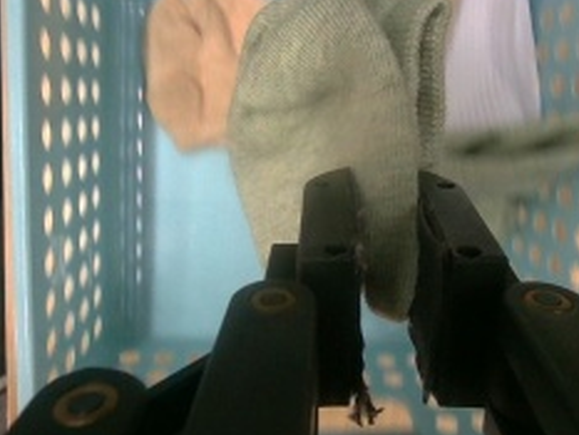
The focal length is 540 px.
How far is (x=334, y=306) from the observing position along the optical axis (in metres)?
0.078

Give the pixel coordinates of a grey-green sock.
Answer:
(334,90)

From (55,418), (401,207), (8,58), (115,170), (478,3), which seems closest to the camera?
(55,418)

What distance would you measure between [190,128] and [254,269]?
0.076 metres

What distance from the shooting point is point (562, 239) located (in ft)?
0.721

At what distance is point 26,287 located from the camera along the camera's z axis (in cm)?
18.7

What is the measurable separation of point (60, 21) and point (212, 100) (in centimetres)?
7.0

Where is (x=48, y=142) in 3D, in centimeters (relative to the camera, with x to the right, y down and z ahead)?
(-8.3, -2.6, 19.1)

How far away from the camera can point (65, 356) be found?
21.8 cm

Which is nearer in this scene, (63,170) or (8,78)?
(8,78)

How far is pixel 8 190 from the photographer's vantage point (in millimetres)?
180

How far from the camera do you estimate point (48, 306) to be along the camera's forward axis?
0.204 metres

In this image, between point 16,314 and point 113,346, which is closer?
point 16,314

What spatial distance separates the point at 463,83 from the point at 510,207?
2.53 inches

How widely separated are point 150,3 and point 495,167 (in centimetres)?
16.5

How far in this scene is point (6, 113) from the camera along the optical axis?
174mm

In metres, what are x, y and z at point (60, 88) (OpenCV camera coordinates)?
(-0.081, -0.046, 0.195)

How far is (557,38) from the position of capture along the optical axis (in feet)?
0.728
